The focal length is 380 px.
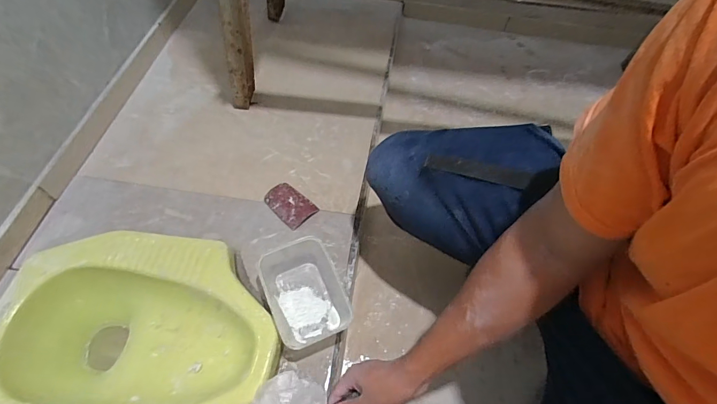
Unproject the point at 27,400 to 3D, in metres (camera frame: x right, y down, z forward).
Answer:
(-0.474, 0.284, 0.545)

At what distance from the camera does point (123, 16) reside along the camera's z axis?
865mm

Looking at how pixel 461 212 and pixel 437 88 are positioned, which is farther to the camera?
pixel 437 88

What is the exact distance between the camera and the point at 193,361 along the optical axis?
62.3cm

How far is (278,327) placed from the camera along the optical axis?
1.986 ft

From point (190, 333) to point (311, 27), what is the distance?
86.0 cm

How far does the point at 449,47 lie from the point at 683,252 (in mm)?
1055

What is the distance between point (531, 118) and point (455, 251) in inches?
25.83

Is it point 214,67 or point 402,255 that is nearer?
point 402,255

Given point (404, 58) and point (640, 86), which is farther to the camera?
point (404, 58)

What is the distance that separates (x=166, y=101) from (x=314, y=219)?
48.1 cm

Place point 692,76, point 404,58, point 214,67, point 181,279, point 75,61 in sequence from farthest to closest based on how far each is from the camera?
point 404,58 → point 214,67 → point 75,61 → point 181,279 → point 692,76

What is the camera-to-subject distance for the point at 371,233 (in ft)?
2.774

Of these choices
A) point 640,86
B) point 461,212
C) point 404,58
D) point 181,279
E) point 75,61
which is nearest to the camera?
point 640,86

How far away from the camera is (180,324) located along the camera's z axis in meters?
0.663

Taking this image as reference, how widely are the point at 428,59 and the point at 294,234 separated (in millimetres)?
718

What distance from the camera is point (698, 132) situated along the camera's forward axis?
0.231 metres

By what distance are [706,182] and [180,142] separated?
2.867 feet

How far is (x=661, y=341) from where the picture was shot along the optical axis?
293 millimetres

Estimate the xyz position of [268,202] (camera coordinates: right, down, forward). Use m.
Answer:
(-0.181, 0.001, 0.769)

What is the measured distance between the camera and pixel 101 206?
2.457 ft

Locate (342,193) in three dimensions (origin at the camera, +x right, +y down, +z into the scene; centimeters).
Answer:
(-3.3, -1.9, 80.0)

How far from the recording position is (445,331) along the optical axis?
466mm
